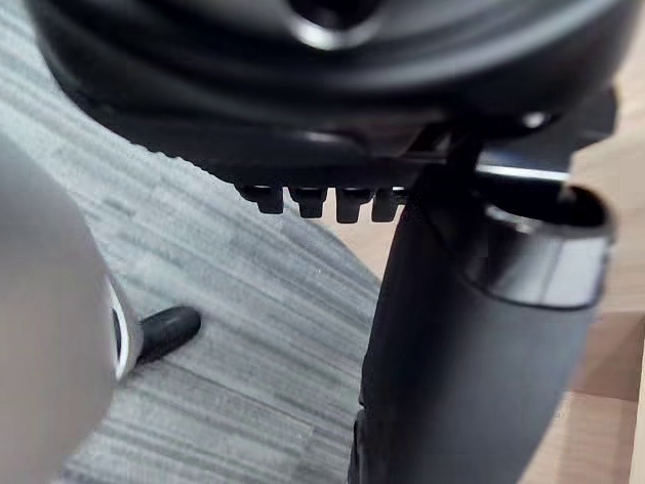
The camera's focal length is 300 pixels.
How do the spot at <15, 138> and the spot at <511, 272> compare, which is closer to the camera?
the spot at <511, 272>

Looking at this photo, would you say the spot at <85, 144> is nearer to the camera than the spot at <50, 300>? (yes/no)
no

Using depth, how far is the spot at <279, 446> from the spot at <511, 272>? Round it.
25 inches

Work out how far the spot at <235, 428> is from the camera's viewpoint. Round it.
21 inches

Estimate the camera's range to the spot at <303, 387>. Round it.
23 inches

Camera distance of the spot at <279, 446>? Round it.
22 inches

